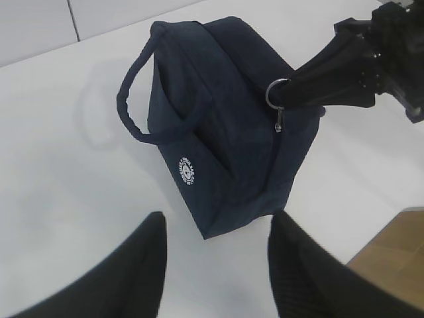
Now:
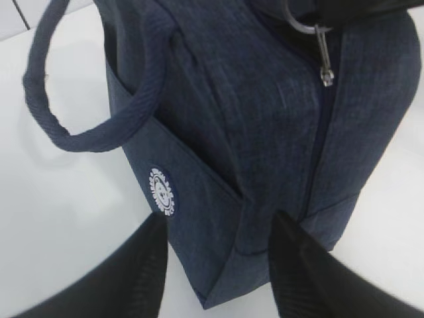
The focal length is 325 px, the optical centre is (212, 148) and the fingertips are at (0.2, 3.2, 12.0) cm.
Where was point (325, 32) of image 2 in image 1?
[282, 109]
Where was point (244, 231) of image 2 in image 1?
[232, 194]
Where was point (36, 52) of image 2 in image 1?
[126, 82]
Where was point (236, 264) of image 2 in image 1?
[226, 210]
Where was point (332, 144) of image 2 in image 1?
[280, 157]
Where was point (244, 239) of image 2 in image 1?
[232, 197]
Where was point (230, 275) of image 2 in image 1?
[222, 217]
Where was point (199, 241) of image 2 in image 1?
[206, 199]
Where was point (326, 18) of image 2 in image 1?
[283, 104]
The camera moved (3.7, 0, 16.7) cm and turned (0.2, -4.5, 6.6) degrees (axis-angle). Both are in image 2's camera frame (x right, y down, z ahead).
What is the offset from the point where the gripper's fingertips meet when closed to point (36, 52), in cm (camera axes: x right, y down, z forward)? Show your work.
Match in image 1: (126, 82)
Lens distortion: small
Corrected for the turn = (126, 82) rotated by (-0.2, 4.5, -6.6) degrees = (146, 93)
Disparity in x = 146 - 36 = 110 px
Pixels from centre = 146 - 212 = -66 px
Depth = (focal length · move right - pixels from centre · move ahead) / disparity = (325 · 3.7 - (-66) · 16.7) / 110 = (1202.5 - (-1102.2)) / 110 = 2304.7 / 110 = 21.0 cm
Right of the camera ≈ -11.2 cm
Down from the camera ≈ -6.1 cm
From the fingertips = (right, down, depth) - fingertips = (-11.2, -6.1, 21.0) - (0.2, 3.2, 12.0) = (-11.4, -9.3, 9.0) cm
Is that point where the fingertips would close? no
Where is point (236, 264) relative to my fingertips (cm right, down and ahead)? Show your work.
Match in image 1: (226, 210)
Lens distortion: small
Corrected for the turn = (226, 210) rotated by (-0.2, 4.5, -6.6) degrees = (259, 208)
Disparity in y = 208 - 264 = -56 px
Pixels from centre = 208 - 148 = 60 px
Depth = (focal length · move down - pixels from centre · move ahead) / disparity = (325 · 0 - 60 · 16.7) / (-56) = (0 - 1002) / (-56) = -1002 / (-56) = 17.9 cm
Right of the camera = (x - centre x) · depth / focal length = (236 - 212) · 17.9 / 325 = 1.3 cm
Down from the camera = (y - centre y) · depth / focal length = (264 - 148) · 17.9 / 325 = 6.4 cm
From the fingertips = (right, down, depth) - fingertips = (1.3, 6.4, 17.9) - (0.2, 3.2, 12.0) = (1.1, 3.2, 5.9) cm
Is that point where the fingertips would close? no
